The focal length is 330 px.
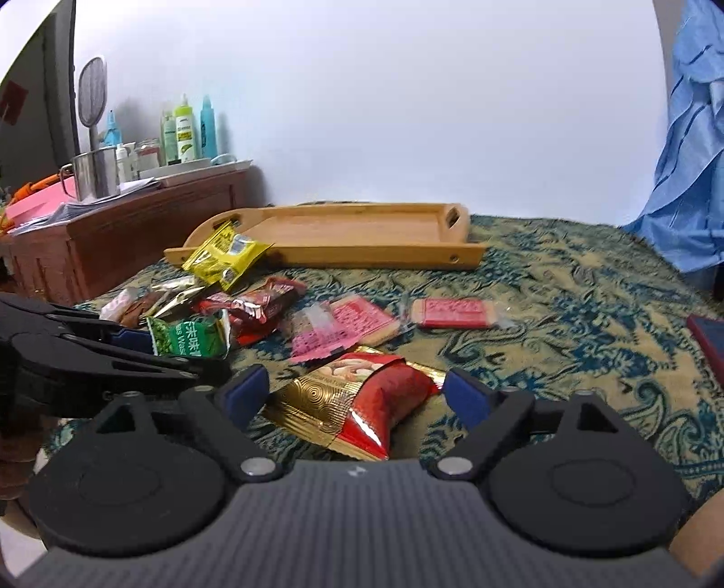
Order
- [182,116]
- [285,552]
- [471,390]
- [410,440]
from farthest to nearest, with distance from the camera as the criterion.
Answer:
[182,116] > [410,440] > [471,390] > [285,552]

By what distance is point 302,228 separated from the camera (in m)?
0.494

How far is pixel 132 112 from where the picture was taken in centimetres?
82.7

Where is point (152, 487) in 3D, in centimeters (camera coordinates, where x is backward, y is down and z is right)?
(-4.3, 3.5, -3.6)

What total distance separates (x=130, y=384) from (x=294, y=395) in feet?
0.221

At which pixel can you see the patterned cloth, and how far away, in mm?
(566, 308), 245 mm

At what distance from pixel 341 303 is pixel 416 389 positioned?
122 millimetres

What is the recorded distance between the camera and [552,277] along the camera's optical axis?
0.975 feet

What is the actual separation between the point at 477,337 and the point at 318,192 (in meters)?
0.640

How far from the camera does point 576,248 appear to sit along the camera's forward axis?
389 millimetres

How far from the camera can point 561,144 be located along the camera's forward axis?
0.572m

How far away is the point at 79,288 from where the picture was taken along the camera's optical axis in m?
0.387

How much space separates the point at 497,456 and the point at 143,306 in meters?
0.304

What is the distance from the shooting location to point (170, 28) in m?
0.676

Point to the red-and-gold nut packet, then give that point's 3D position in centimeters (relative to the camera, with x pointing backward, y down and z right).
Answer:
(362, 407), at (-11.5, 4.2, 0.2)

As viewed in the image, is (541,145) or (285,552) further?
(541,145)

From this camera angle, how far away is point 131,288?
1.189 ft

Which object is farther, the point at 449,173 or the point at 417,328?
the point at 449,173

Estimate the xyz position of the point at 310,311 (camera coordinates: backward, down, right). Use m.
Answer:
(-0.230, 0.016, -0.033)
